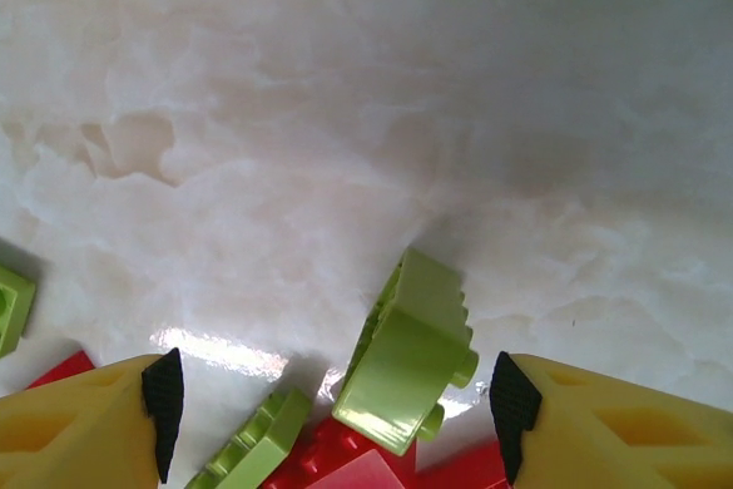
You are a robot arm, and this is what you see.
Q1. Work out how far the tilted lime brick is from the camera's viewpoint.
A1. About 122 millimetres from the camera.

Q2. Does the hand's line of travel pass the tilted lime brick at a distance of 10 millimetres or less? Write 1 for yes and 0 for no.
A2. 0

